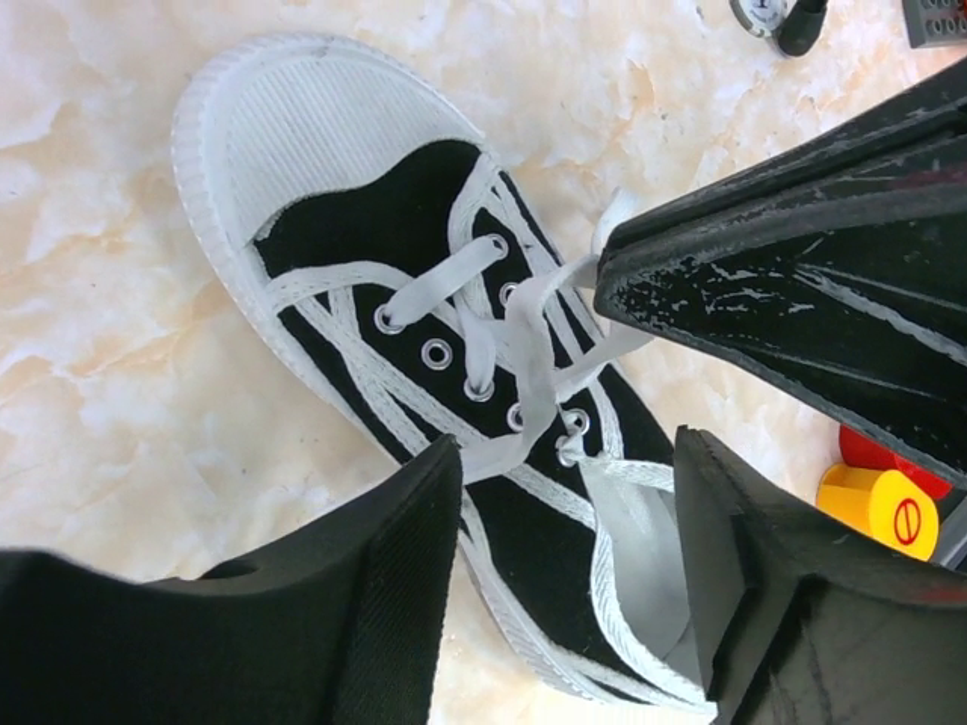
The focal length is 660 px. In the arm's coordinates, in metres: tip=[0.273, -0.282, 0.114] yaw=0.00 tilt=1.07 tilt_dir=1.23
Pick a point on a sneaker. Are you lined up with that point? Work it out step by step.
Sneaker: at (384, 260)
Going straight down, the gripper lands at: (535, 445)
Error right in the image ≈ -0.031 m
Error up in the image ≈ 0.051 m
Image right, in the arm's axes = (cos(yaw), sin(yaw)) = (cos(0.00), sin(0.00)) = (1.000, 0.000)
Image up, in the arm's axes = (-sin(yaw), cos(yaw)) = (0.000, 1.000)
Move = error right · image right + error up · image up = -0.031 · (1.000, 0.000) + 0.051 · (0.000, 1.000) = (-0.031, 0.051) m
Target = tip + move = (0.273, -0.282) + (-0.031, 0.051) = (0.242, -0.231) m
Length of the move = √((-0.031)² + 0.051²) = 0.060 m
Lined up (within 0.02 m)? 0.060 ≥ 0.02, so no
